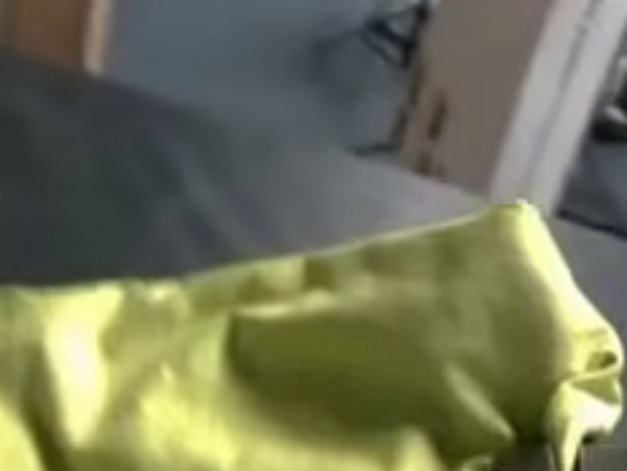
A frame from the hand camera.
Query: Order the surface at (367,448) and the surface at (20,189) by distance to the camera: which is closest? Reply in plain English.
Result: The surface at (367,448), it seems.
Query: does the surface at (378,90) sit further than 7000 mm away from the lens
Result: No
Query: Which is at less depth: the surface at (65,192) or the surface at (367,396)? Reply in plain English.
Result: The surface at (367,396) is closest.
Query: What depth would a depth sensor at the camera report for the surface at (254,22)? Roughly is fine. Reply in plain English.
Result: Somewhere near 3520 mm.
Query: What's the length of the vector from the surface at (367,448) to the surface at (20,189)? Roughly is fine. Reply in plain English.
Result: I'd say 244 mm.
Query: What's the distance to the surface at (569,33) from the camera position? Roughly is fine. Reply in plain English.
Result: 1157 mm from the camera.
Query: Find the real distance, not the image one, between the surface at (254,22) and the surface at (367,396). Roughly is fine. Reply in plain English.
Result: It's about 3329 mm.
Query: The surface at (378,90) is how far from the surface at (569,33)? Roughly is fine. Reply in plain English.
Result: I'd say 2148 mm.
